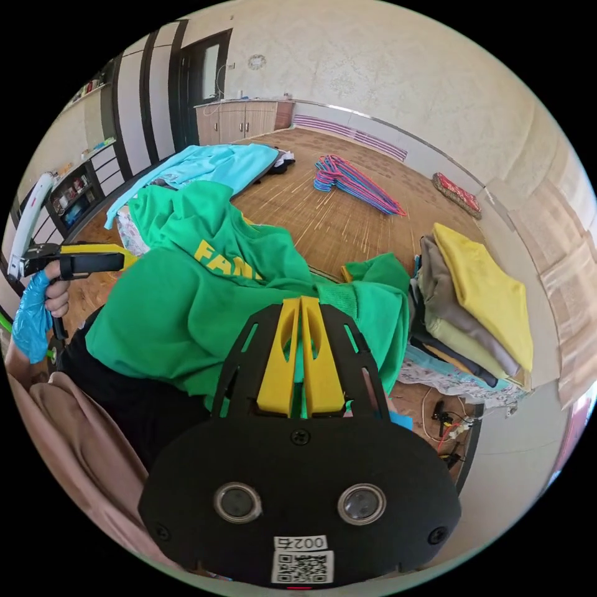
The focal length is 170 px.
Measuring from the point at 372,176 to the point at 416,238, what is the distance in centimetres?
67.4

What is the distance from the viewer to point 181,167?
58.7 centimetres

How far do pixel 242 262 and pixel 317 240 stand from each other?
24.4cm

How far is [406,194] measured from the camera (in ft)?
3.16

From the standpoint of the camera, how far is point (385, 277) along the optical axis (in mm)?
395

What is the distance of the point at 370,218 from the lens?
0.66m

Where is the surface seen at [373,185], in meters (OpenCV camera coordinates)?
(0.354, -0.565, 0.695)

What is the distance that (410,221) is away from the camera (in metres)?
0.75

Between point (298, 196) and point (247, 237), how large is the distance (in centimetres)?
36.3

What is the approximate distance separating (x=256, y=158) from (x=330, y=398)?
91.8cm

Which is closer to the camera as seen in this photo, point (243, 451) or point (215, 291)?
point (243, 451)

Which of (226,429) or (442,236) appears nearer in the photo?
(226,429)

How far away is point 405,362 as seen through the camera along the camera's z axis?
535 millimetres

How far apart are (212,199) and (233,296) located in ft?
0.88

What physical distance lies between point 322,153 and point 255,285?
52.62 inches

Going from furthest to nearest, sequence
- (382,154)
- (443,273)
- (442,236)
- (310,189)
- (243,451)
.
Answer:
1. (382,154)
2. (310,189)
3. (442,236)
4. (443,273)
5. (243,451)

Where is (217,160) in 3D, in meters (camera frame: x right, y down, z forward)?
(-0.410, -0.698, 0.637)

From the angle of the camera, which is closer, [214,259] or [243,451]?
[243,451]

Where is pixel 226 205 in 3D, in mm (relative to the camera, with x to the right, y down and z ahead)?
(-190, -247, 384)

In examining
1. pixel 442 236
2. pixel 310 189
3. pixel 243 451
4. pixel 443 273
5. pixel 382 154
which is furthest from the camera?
pixel 382 154

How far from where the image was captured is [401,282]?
39.8 cm

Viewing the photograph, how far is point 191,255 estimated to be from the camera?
346 mm

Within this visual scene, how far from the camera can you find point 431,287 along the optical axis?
0.28 m
